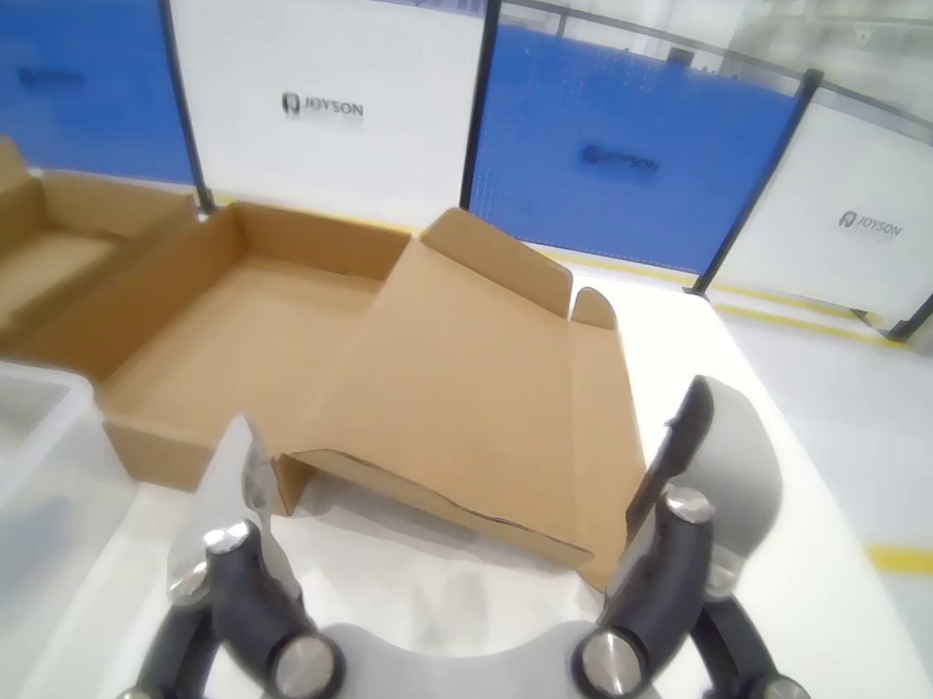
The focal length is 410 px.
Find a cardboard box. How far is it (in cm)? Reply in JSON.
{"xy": [432, 371], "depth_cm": 32.9}
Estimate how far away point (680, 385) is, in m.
0.450
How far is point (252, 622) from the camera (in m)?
0.067
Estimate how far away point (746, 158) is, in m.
2.057
